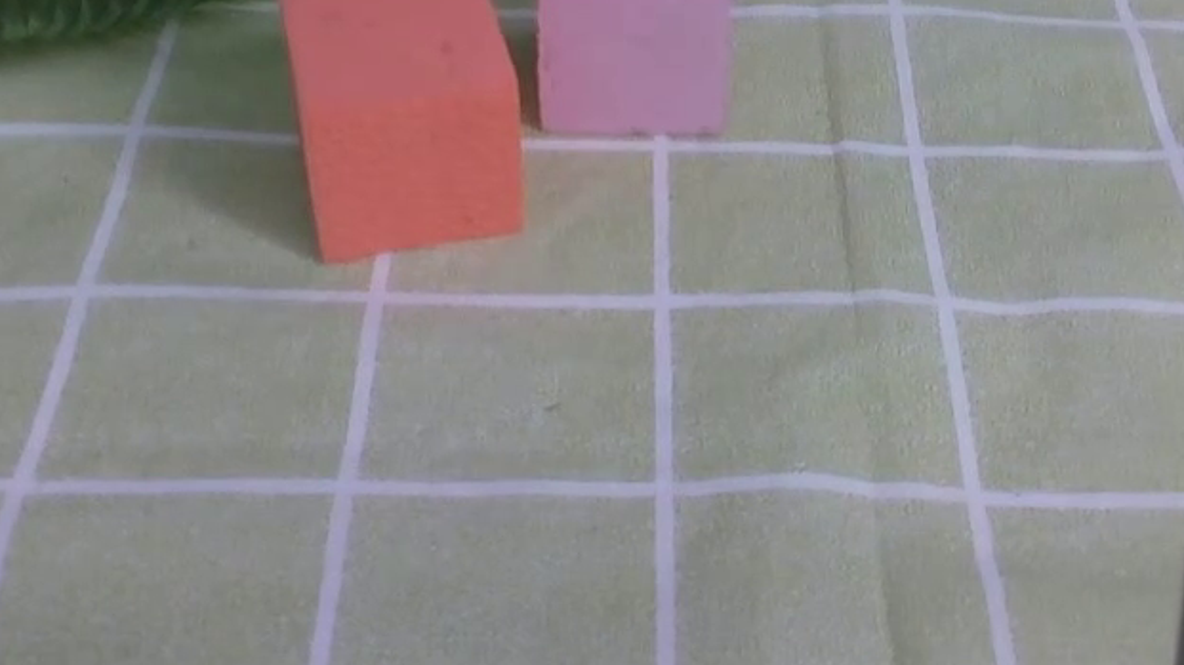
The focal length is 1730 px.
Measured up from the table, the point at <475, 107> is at 3 centimeters.
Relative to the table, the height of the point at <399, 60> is 3 centimeters.
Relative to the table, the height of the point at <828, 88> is 0 centimeters.
